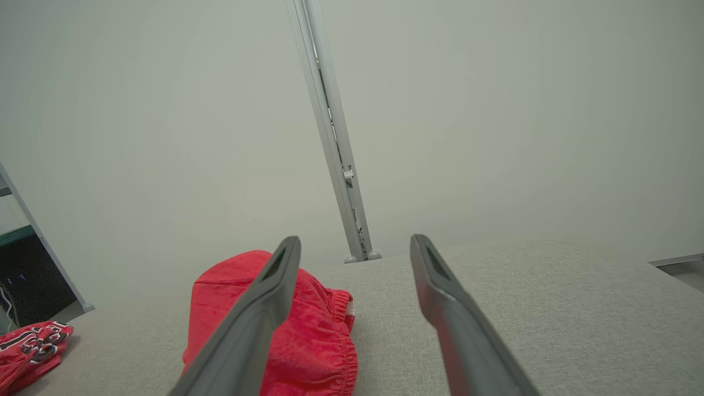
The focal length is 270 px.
- Give me the range from the camera to the spot at pixel (612, 115). (in mm) No need to be exact.
= 615
- In this picture, how far from the camera is the spot at pixel (492, 172) in mm? No need to be exact.
= 696
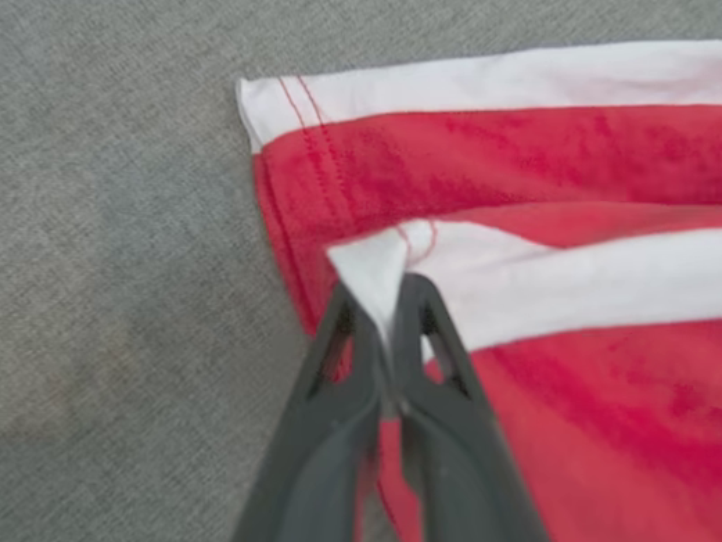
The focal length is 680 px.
- Give me the range from the camera to the spot at pixel (674, 477). (in mm) No need to be exact.
= 189
- In this picture, how far from the camera is the spot at pixel (74, 384) in mm? No need to be exact.
= 166
